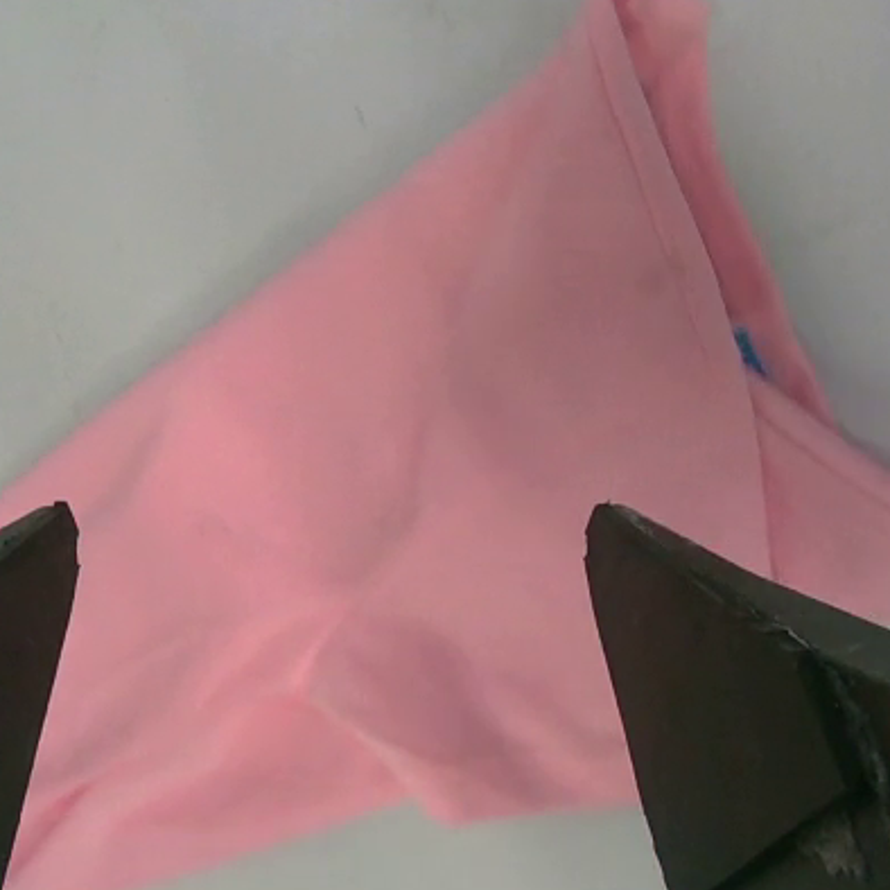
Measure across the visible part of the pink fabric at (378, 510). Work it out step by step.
Physical size ≈ 20.4 cm
Edge pixels: (257, 296), (547, 807)
Size in the image = √((547 - 257)² + (807 - 296)²) = 588 px
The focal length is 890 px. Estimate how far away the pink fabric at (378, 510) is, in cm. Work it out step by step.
Depth = focal length × physical size / size in the image = 890 × 20.4 / 588 = 30.9 cm
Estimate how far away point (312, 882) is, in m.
0.35
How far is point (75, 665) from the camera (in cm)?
40.6
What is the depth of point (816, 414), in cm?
23.8
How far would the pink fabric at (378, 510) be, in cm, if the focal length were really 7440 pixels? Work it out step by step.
Depth = focal length × physical size / size in the image = 7440 × 20.4 / 588 = 258.1 cm
